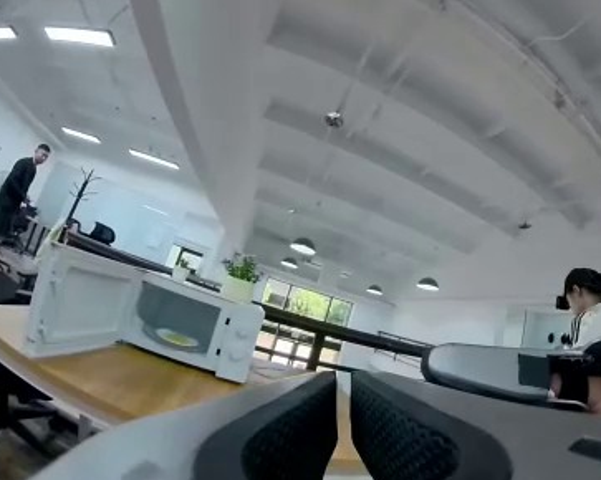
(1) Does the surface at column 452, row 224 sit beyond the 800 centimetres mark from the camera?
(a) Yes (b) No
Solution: (b)
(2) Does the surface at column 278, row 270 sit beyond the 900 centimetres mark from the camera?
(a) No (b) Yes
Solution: (a)
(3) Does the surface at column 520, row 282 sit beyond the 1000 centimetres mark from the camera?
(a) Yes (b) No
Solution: (b)
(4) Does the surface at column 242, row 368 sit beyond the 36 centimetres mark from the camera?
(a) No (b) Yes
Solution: (b)
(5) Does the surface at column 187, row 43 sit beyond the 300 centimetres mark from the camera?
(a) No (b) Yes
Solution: (a)
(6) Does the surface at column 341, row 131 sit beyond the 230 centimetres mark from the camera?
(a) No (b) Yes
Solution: (b)
